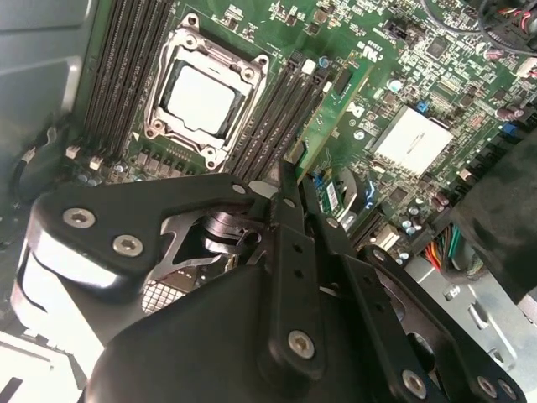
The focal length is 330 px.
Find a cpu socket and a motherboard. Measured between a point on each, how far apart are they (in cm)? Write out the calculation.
Cpu socket: pixel (202, 93), depth: about 24.8 cm
Motherboard: pixel (436, 75), depth: about 23.8 cm
Difference in the image plane: about 17.1 cm
Depth difference = 24.8 - 23.8 = 1.0 cm
Straight-line distance = sqrt(difference in the image plane^2 + depth difference^2) = sqrt(17.1^2 + 1.0^2) = 17.1 cm
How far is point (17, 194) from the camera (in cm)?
25.0
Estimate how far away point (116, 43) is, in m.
0.240
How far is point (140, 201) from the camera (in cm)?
8.8
